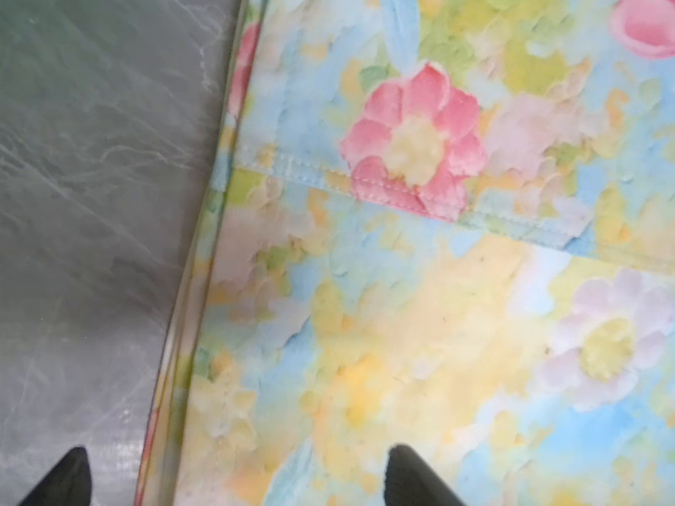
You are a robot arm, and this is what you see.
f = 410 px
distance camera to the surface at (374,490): 0.150 m
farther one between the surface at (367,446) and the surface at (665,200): the surface at (665,200)
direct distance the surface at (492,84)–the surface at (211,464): 0.144 m
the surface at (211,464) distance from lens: 0.127 m
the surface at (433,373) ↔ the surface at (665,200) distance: 0.099 m
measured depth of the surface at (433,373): 0.151 m
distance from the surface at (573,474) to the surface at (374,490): 0.078 m
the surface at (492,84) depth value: 0.142 m
